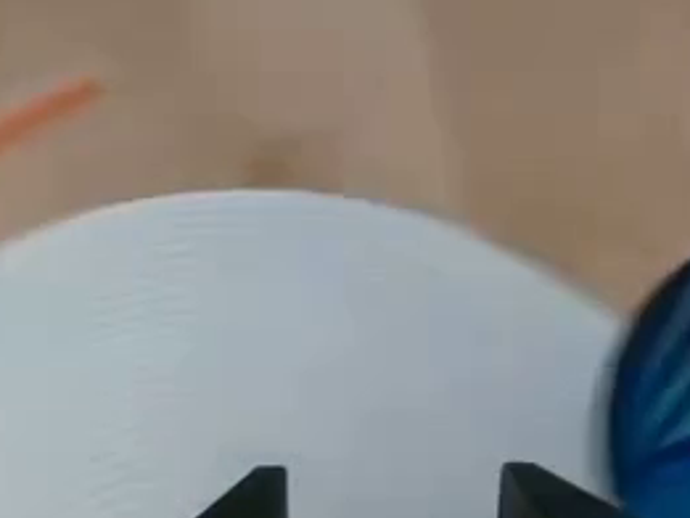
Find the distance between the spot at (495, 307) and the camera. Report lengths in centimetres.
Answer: 28.6 centimetres from the camera.
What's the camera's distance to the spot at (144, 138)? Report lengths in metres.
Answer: The spot at (144, 138) sits about 0.350 metres away.
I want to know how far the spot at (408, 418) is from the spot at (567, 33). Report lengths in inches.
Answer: Roughly 6.6 inches in a straight line.
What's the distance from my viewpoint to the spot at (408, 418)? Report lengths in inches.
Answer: I'd say 10.7 inches.
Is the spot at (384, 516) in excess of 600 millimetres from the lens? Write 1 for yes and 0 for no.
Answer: 0
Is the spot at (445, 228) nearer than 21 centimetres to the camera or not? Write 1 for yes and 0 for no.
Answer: 0
